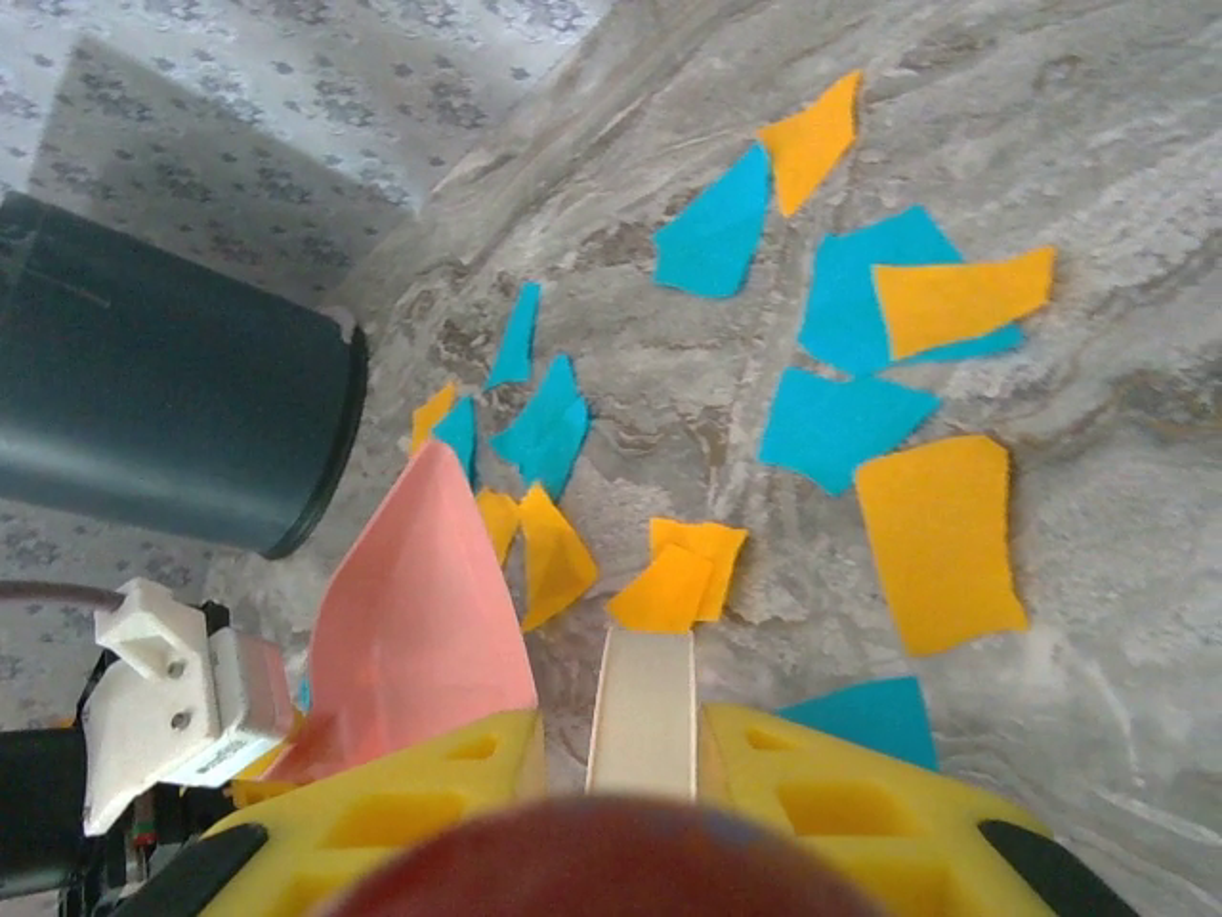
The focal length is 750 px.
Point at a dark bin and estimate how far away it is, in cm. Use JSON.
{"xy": [184, 402], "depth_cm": 54.4}
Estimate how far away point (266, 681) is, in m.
0.266
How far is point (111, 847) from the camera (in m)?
0.263
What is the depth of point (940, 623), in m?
0.227
